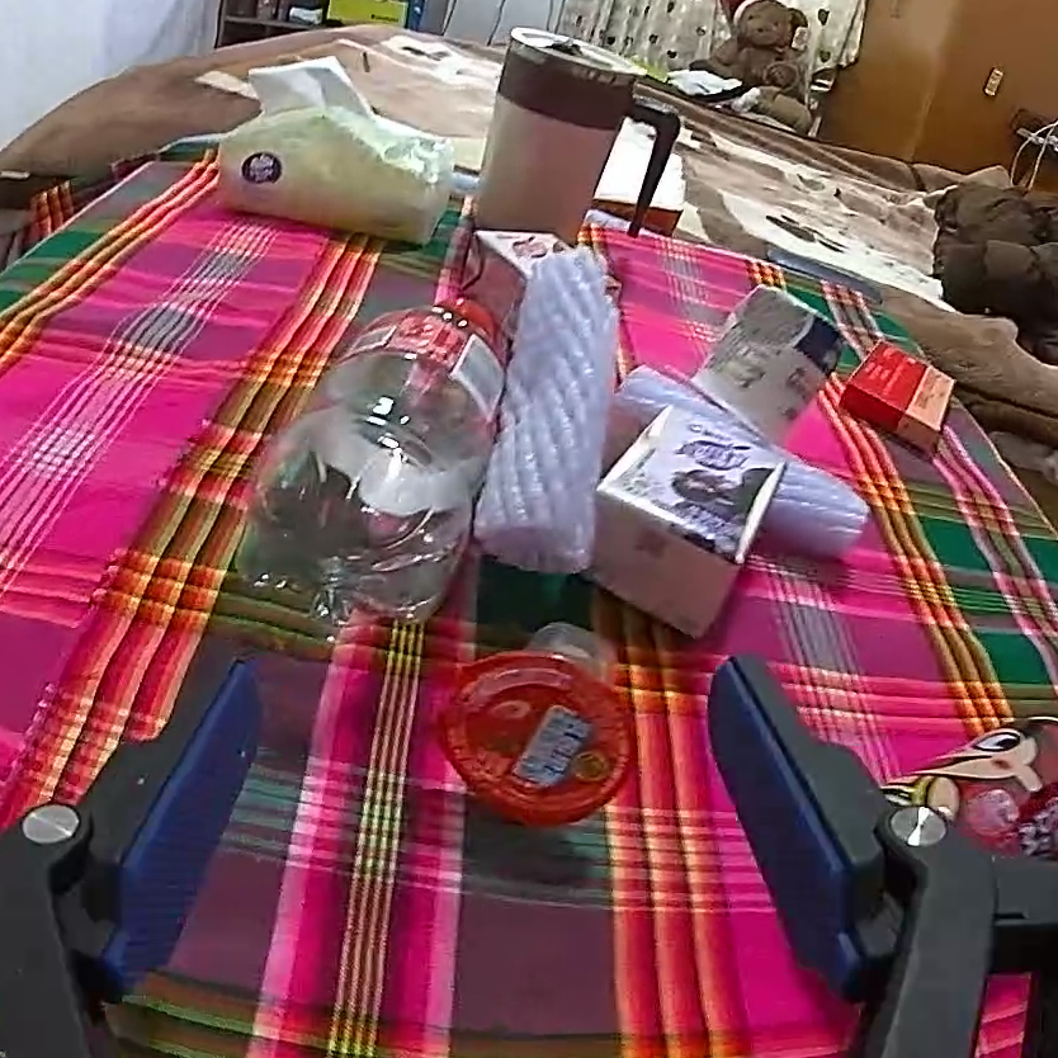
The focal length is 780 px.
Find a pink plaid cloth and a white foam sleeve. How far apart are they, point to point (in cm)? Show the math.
Pink plaid cloth: pixel (12, 477), depth ≈ 22.2 cm
White foam sleeve: pixel (551, 414), depth ≈ 22.0 cm
Offset in the image plane ≈ 17.3 cm
Depth offset = 22.2 - 22.0 = 0.2 cm
Distance = √(offset in the image plane² + depth offset²) = √(17.3² + 0.2²) = 17.3 cm
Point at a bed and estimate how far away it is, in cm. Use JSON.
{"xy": [1005, 376], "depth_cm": 70.7}
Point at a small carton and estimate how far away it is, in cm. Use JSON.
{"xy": [690, 509], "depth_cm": 22.9}
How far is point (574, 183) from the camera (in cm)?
46.1
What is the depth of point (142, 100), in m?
0.699
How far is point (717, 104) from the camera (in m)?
2.221
